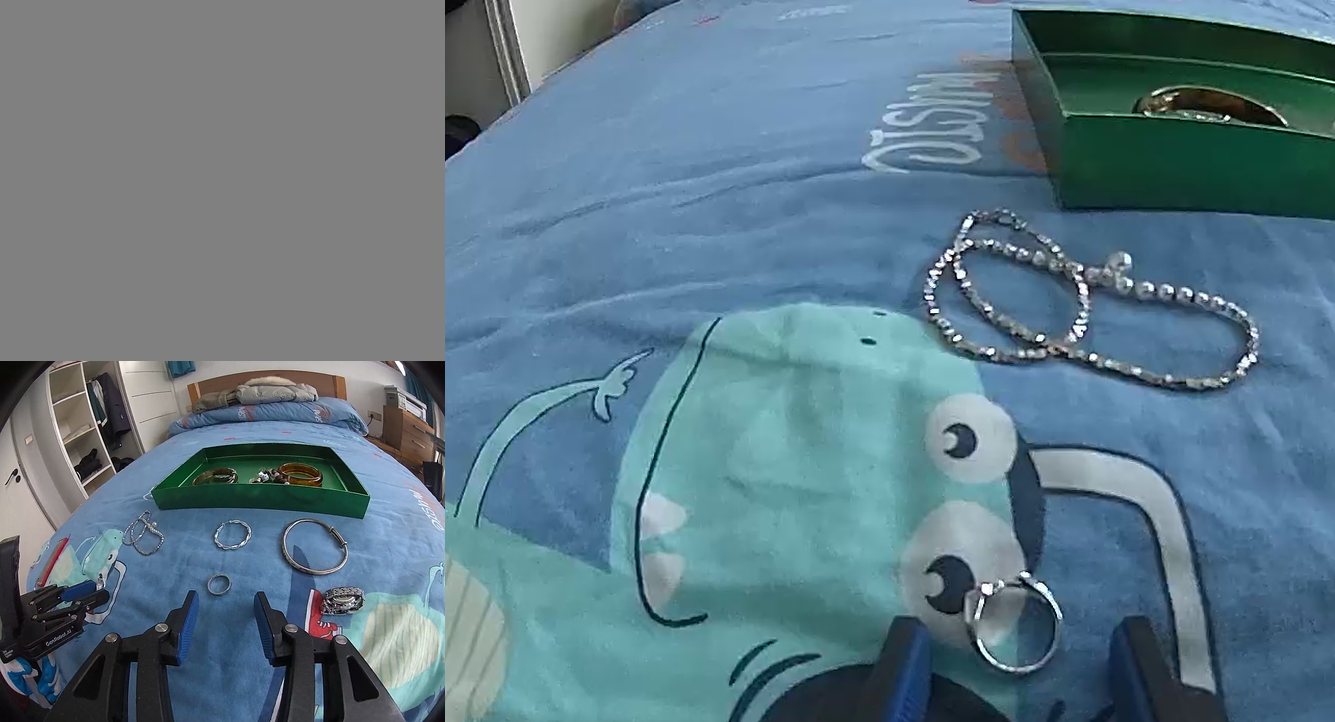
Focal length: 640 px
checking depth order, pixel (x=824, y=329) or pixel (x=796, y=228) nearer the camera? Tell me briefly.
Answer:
Should be pixel (x=824, y=329).
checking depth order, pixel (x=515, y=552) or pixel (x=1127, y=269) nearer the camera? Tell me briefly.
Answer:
Should be pixel (x=515, y=552).
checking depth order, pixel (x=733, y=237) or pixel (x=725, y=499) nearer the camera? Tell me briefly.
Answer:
Should be pixel (x=725, y=499).
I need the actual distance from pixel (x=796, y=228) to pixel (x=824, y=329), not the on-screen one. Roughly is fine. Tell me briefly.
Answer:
Somewhere around 6 cm.
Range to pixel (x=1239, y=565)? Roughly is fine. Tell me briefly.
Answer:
11 cm from the camera.
